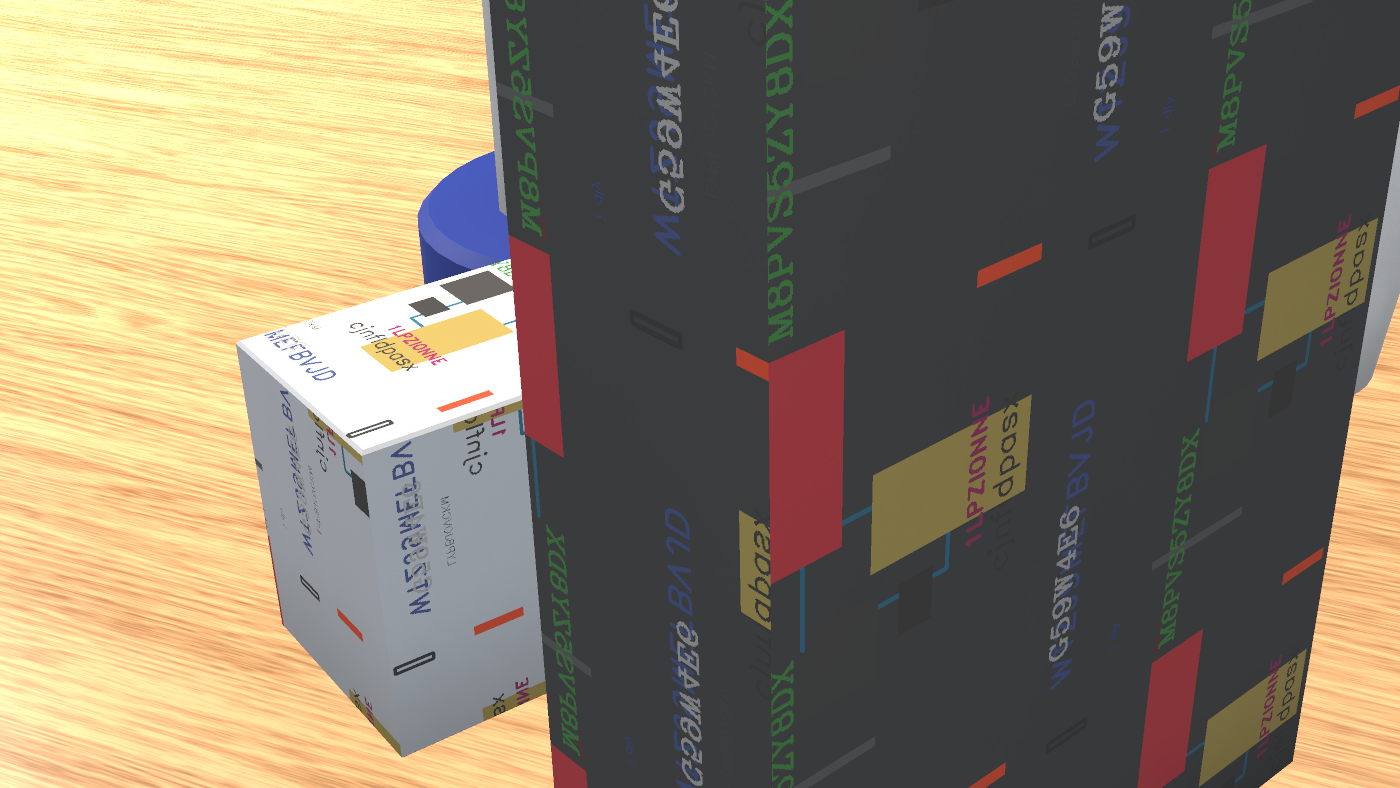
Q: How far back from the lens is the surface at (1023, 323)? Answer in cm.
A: 27.6
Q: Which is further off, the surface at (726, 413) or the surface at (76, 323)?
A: surface at (76, 323)
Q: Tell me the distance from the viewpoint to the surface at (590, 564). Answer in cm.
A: 29.5
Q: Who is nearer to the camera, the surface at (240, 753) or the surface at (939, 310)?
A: surface at (939, 310)
